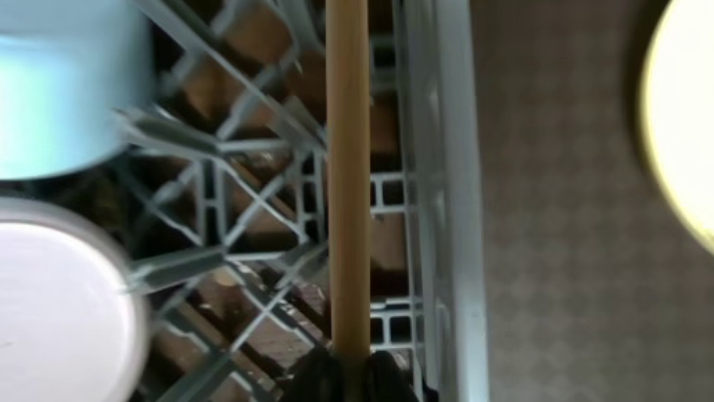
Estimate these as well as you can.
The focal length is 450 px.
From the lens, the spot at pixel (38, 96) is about 0.15 m away.
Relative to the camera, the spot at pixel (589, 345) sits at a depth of 0.23 m.
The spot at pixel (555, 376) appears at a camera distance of 0.23 m.
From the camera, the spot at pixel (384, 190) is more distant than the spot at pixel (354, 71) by 0.15 m.
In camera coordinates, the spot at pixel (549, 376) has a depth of 0.23 m.
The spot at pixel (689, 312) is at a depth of 0.23 m.
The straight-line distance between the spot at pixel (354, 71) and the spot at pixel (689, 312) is 0.24 m.
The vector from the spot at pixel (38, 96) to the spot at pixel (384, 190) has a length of 0.14 m.
